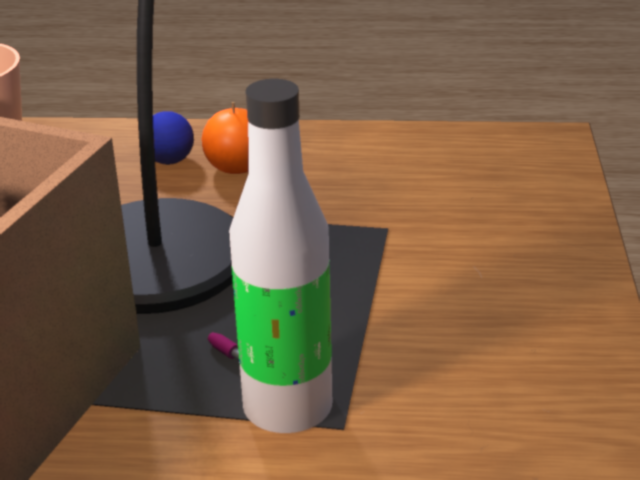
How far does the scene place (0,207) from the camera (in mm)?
791

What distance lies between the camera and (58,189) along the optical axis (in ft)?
2.25

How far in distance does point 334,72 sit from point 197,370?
212.6 cm

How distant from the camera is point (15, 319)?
2.199ft

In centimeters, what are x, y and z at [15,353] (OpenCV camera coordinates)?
(-17.9, 6.7, 67.7)

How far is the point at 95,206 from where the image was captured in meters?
0.73

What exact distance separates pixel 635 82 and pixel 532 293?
2.04 meters

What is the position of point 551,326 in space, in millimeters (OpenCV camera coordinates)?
(169, 63, 838)

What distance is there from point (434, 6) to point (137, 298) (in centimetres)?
250.4

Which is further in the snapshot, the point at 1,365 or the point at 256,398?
the point at 256,398

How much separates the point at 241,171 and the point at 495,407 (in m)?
0.36

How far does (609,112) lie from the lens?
2649 millimetres

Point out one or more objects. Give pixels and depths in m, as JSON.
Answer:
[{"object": "ball", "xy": [172, 137], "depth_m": 1.022}]

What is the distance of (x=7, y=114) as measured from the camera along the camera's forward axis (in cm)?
98.1

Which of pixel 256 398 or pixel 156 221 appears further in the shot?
pixel 156 221

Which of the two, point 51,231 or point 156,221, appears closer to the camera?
point 51,231

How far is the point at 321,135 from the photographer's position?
1.09 meters

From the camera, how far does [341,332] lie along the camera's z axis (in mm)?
835
